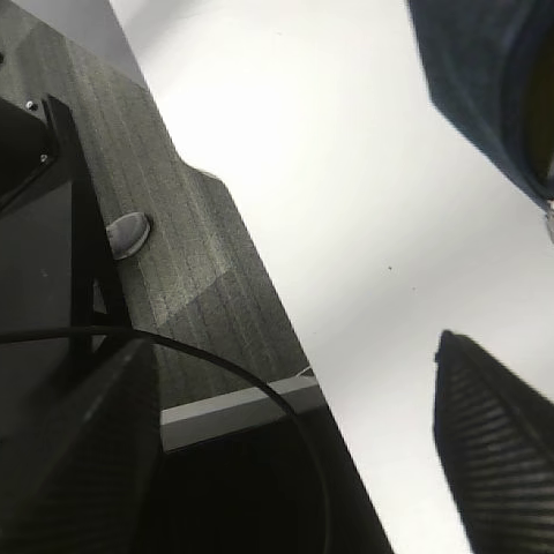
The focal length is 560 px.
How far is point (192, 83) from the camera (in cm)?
46.7
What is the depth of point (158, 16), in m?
0.52
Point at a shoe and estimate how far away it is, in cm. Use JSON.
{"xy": [129, 230], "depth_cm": 141.3}
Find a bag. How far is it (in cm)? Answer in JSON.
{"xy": [553, 85], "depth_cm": 16.7}
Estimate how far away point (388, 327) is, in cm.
31.0
